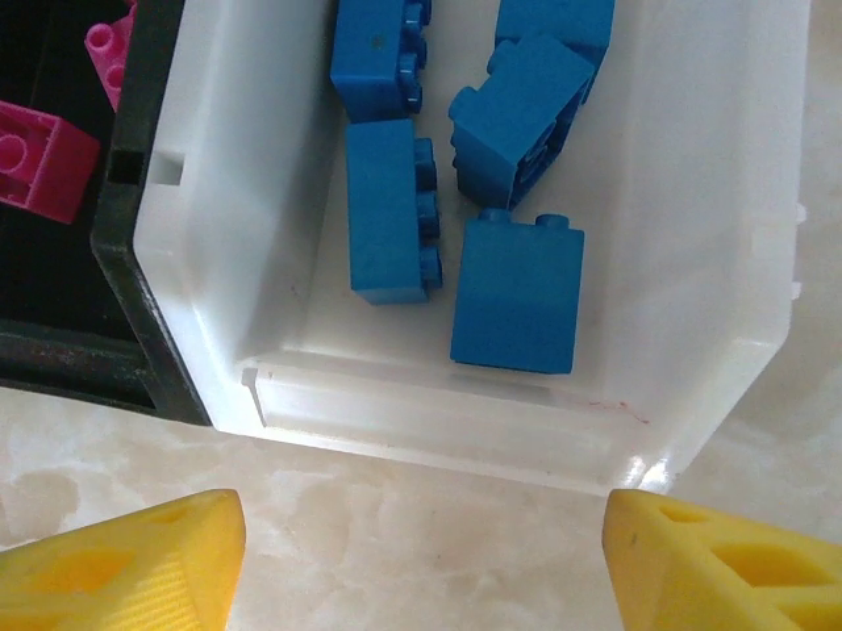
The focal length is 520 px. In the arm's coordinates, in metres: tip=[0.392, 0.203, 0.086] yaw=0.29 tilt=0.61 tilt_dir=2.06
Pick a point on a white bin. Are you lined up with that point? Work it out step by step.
White bin: pixel (676, 167)
Where the gripper would land if lowered straight down: (444, 480)
Offset right in the image ≈ 0.060 m
Offset up in the image ≈ 0.078 m
Image right, in the arm's axes = (cos(yaw), sin(yaw)) = (cos(0.29), sin(0.29)) = (0.958, 0.286)
Image up, in the arm's axes = (-sin(yaw), cos(yaw)) = (-0.286, 0.958)
Move = offset right · image right + offset up · image up = 0.060 · (0.958, 0.286) + 0.078 · (-0.286, 0.958) = (0.035, 0.092) m
New position = tip + move = (0.392, 0.203) + (0.035, 0.092) = (0.427, 0.295) m
Distance to move = √(0.035² + 0.092²) = 0.098 m
Lined up (within 0.02 m)? 0.098 ≥ 0.02, so no
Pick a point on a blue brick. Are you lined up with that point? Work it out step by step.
Blue brick: pixel (521, 268)
Where the gripper would land if lowered straight down: (444, 480)
Offset right in the image ≈ 0.021 m
Offset up in the image ≈ 0.055 m
Image right, in the arm's axes = (cos(yaw), sin(yaw)) = (cos(0.29), sin(0.29)) = (0.958, 0.286)
Image up, in the arm's axes = (-sin(yaw), cos(yaw)) = (-0.286, 0.958)
Move = offset right · image right + offset up · image up = 0.021 · (0.958, 0.286) + 0.055 · (-0.286, 0.958) = (0.004, 0.059) m
New position = tip + move = (0.392, 0.203) + (0.004, 0.059) = (0.396, 0.262) m
Distance to move = √(0.004² + 0.059²) = 0.059 m
Lined up (within 0.02 m)? 0.059 ≥ 0.02, so no
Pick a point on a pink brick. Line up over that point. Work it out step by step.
Pink brick: pixel (48, 158)
Where the gripper would land if lowered straight down: (444, 480)
Offset right in the image ≈ -0.126 m
Offset up in the image ≈ 0.097 m
Image right, in the arm's axes = (cos(yaw), sin(yaw)) = (cos(0.29), sin(0.29)) = (0.958, 0.286)
Image up, in the arm's axes = (-sin(yaw), cos(yaw)) = (-0.286, 0.958)
Move = offset right · image right + offset up · image up = -0.126 · (0.958, 0.286) + 0.097 · (-0.286, 0.958) = (-0.148, 0.057) m
New position = tip + move = (0.392, 0.203) + (-0.148, 0.057) = (0.244, 0.260) m
Distance to move = √((-0.148)² + 0.057²) = 0.159 m
Already lined up (within 0.02 m)? 0.159 ≥ 0.02, so no
